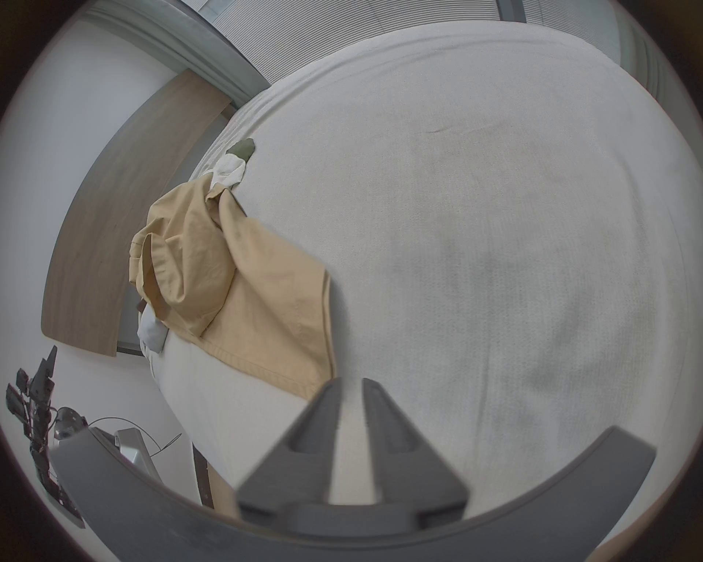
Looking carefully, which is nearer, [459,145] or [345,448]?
[345,448]

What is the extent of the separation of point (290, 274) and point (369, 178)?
0.389 ft

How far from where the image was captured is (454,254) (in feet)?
0.38

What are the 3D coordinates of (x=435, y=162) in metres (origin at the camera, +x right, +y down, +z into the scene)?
(0.073, -0.102, 0.138)

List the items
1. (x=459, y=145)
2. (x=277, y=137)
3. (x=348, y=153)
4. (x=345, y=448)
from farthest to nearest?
1. (x=277, y=137)
2. (x=348, y=153)
3. (x=459, y=145)
4. (x=345, y=448)

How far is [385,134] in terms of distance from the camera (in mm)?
175

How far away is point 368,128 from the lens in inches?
7.48

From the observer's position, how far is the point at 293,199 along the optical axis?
0.21m

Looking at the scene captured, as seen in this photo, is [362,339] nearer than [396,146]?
Yes

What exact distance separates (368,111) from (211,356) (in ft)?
1.28

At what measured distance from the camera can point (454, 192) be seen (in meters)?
0.12

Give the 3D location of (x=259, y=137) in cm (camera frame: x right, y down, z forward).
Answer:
(-22.1, -34.6, 36.1)

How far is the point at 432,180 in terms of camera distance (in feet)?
0.45

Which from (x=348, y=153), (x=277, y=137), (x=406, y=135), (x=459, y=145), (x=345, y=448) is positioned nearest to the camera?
(x=345, y=448)

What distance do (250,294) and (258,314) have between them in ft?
0.10

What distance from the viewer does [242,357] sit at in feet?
0.58

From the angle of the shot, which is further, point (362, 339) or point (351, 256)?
point (351, 256)

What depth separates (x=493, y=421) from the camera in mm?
76

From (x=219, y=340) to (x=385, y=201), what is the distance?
0.25 metres

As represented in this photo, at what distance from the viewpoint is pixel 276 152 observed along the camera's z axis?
0.28 metres

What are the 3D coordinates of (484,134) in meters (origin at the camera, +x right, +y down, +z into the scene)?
(0.122, -0.134, 0.122)

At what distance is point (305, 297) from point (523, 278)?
134 mm

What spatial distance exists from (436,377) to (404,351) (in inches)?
1.01
